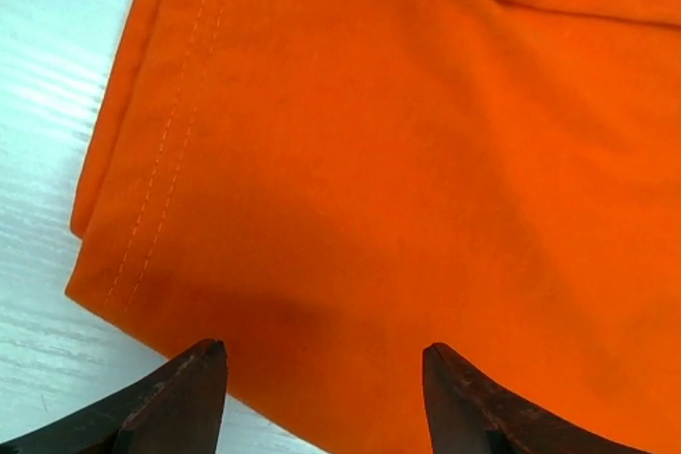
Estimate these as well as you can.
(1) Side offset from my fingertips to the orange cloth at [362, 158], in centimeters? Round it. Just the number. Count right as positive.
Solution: 1
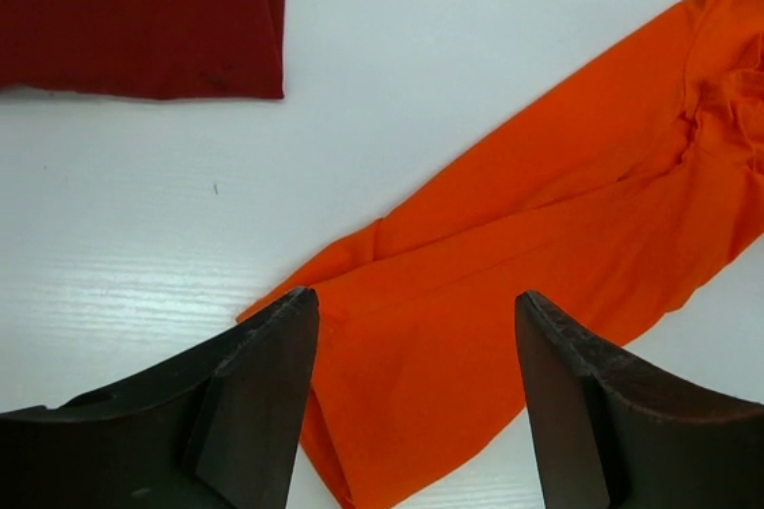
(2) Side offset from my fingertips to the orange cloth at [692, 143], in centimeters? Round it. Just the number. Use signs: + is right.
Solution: 23
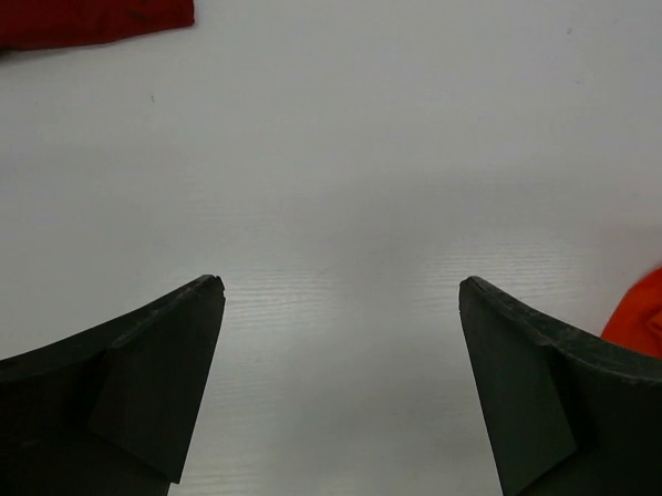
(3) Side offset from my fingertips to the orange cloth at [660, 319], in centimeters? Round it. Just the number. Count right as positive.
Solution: 23
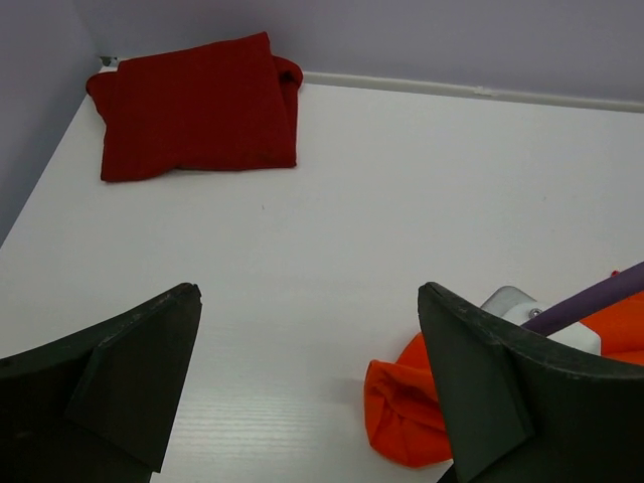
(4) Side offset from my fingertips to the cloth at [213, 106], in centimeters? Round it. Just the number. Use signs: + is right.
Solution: -14
